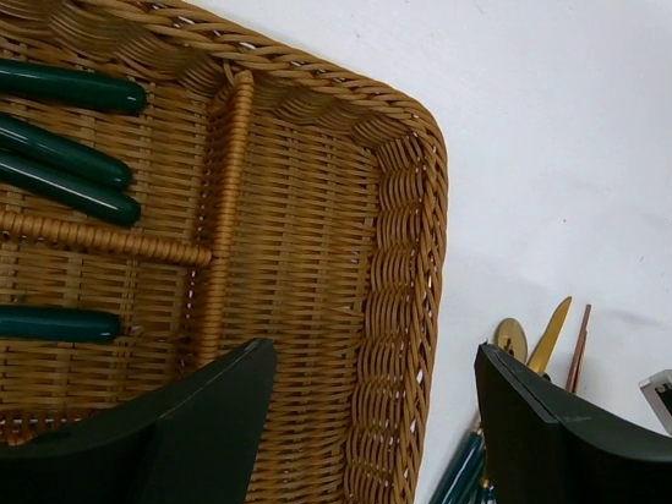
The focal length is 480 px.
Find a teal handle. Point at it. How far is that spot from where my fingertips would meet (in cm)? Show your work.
Where the fingertips would meet: pixel (371, 351), depth ~ 14.9 cm
Teal handle: pixel (74, 86), depth ~ 21.5 cm
Ahead = object depth - fingertip depth = 21.5 - 14.9 = 6.6 cm
Right of the fingertips ~ -13.7 cm
Down from the fingertips ~ -11.2 cm
Straight-line distance = sqrt(ahead**2 + right**2 + down**2) = sqrt(6.6**2 + (-13.7)**2 + (-11.2)**2) = 18.9 cm
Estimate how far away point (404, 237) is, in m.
0.295
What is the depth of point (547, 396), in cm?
9.7
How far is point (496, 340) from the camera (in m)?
0.395
